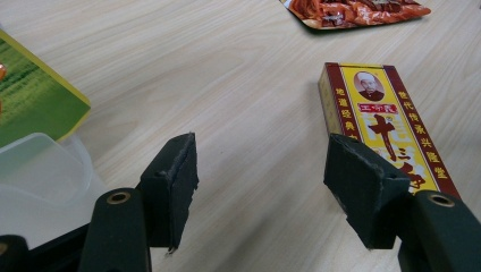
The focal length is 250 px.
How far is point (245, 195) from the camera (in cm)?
16.0
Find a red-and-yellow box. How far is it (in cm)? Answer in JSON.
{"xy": [371, 113], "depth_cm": 17.1}
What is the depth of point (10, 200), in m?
0.153
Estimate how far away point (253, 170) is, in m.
0.171
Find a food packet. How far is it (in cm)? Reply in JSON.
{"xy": [325, 14], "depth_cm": 27.6}
